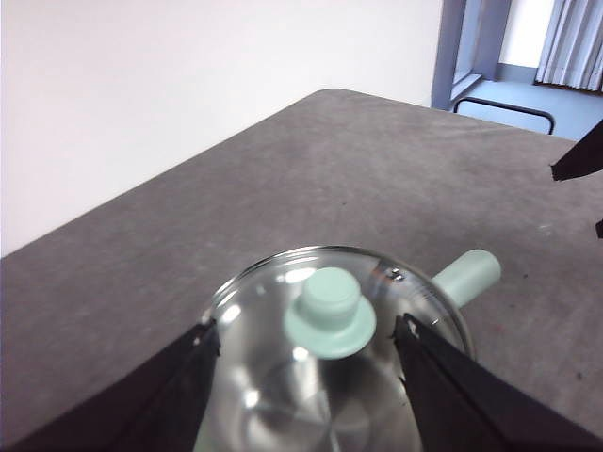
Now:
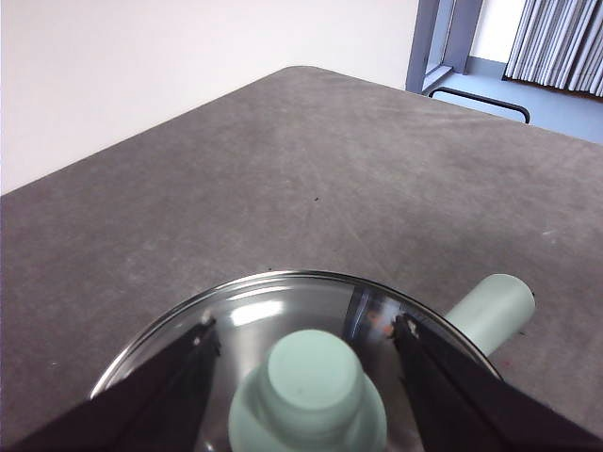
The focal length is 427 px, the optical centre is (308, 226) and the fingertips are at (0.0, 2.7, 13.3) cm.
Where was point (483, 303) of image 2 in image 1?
[459, 269]
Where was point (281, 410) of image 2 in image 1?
[314, 305]
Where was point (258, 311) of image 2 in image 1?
[300, 273]
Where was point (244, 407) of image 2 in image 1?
[293, 312]
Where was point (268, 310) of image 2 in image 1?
[307, 273]
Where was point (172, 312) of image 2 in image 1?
[247, 269]
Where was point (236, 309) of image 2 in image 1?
[286, 272]
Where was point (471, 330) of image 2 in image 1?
[448, 288]
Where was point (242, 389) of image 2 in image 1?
[292, 305]
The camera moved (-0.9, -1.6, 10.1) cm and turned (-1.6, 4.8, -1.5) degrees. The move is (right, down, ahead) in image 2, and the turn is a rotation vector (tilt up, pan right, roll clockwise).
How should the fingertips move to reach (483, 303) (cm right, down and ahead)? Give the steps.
Same point in image 1: (459, 269)
Lens distortion: small
Corrected for the turn = (459, 269) rotated by (1.6, -4.8, 1.5) degrees = (419, 259)
Shift in x = 419 - 483 = -64 px
Pixels from centre = 419 - 308 = 111 px
Depth = (focal length · move right - pixels from centre · move ahead) / shift = (427 · (-0.9) - 111 · 10.1) / (-64) = (-384.3 - 1121.1) / (-64) = -1505.4 / (-64) = 23.5 cm
Right of the camera = (x - centre x) · depth / focal length = (483 - 308) · 23.5 / 427 = 9.6 cm
Down from the camera = (y - centre y) · depth / focal length = (303 - 226) · 23.5 / 427 = 4.2 cm
Offset = (right, down, depth) - fingertips = (9.6, 4.2, 23.5) - (0.0, 2.7, 13.3) = (9.6, 1.5, 10.2) cm
Would the fingertips close on that exact spot? no
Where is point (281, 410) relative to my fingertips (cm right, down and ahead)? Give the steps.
Same point in image 1: (314, 305)
Lens distortion: small
Corrected for the turn = (314, 305) rotated by (1.6, -4.8, 1.5) degrees = (276, 293)
Shift in y = 293 - 410 = -117 px
Pixels from centre = 293 - 226 = 67 px
Depth = (focal length · move down - pixels from centre · move ahead) / shift = (427 · (-1.6) - 67 · 10.1) / (-117) = (-683.2 - 676.7) / (-117) = -1359.9 / (-117) = 11.6 cm
Right of the camera = (x - centre x) · depth / focal length = (281 - 308) · 11.6 / 427 = -0.7 cm
Down from the camera = (y - centre y) · depth / focal length = (410 - 226) · 11.6 / 427 = 5.0 cm
Offset = (right, down, depth) - fingertips = (-0.7, 5.0, 11.6) - (0.0, 2.7, 13.3) = (-0.7, 2.3, -1.7) cm
Would the fingertips close on that exact spot? maybe
